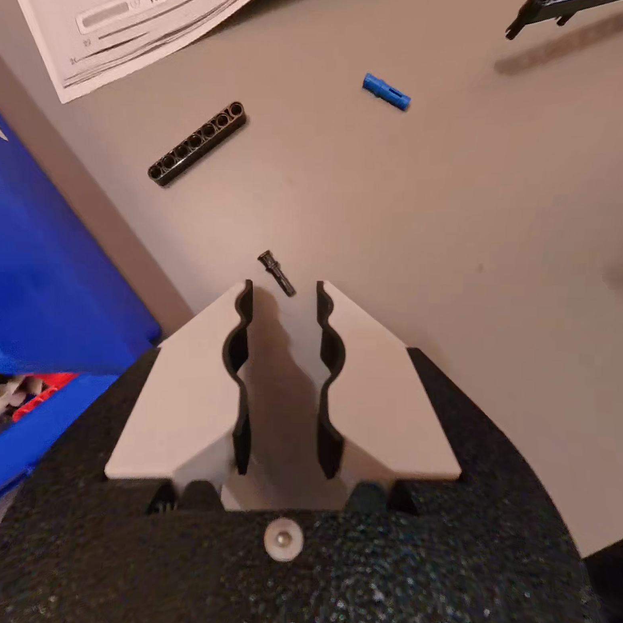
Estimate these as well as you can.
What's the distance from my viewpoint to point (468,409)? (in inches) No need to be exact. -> It's about 3 inches away.
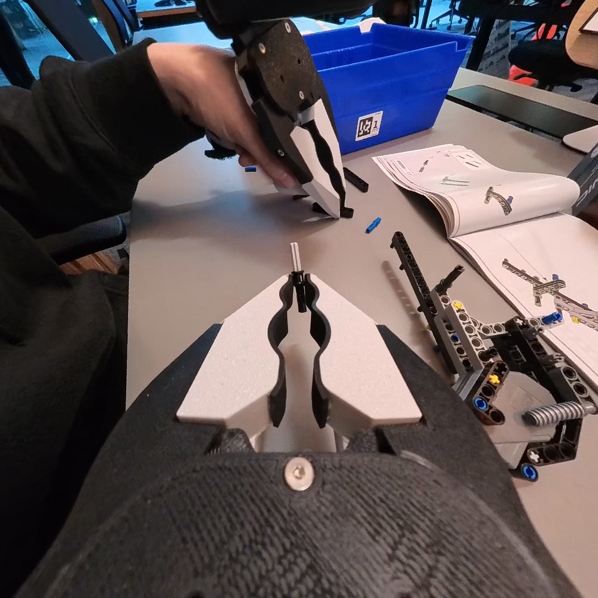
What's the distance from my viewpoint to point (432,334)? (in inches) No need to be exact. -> It's about 7 inches away.
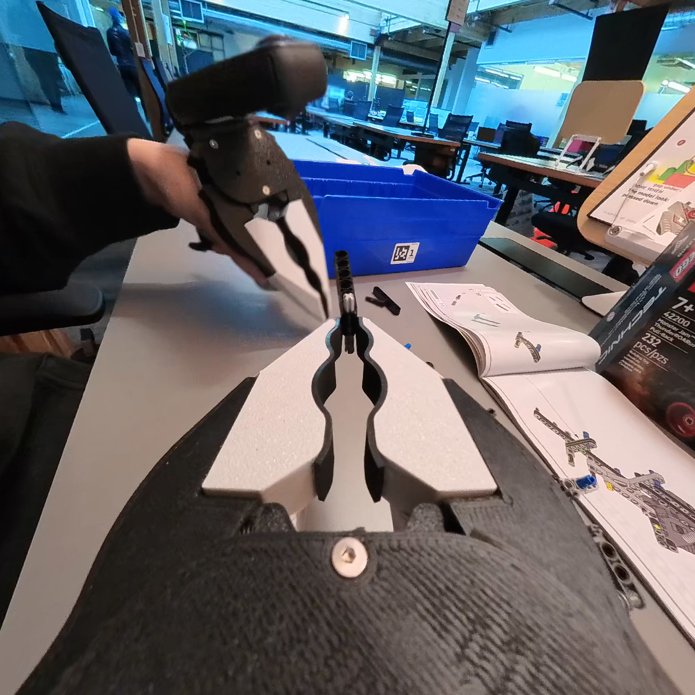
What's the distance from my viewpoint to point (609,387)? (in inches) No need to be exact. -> It's about 11 inches away.
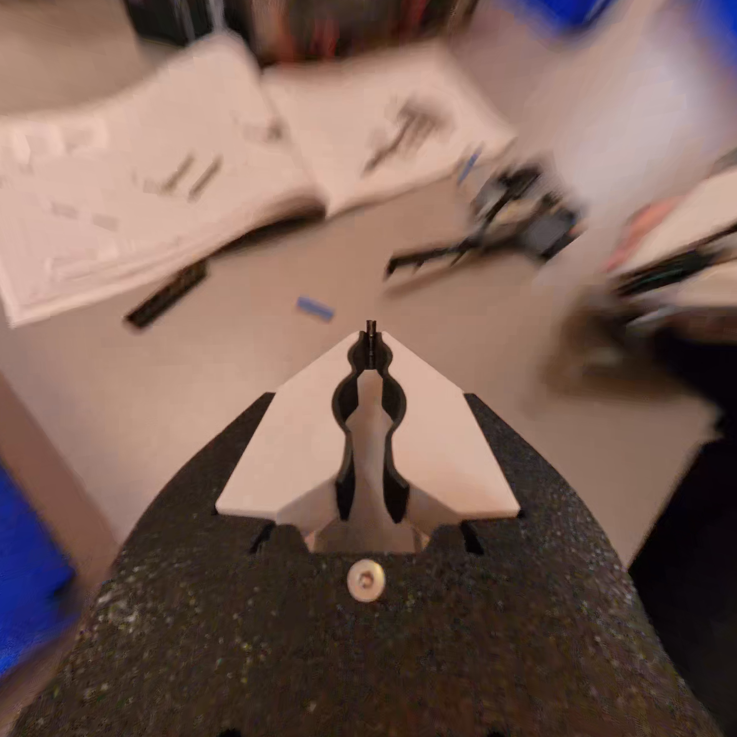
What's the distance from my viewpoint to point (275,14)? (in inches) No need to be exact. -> It's about 9 inches away.
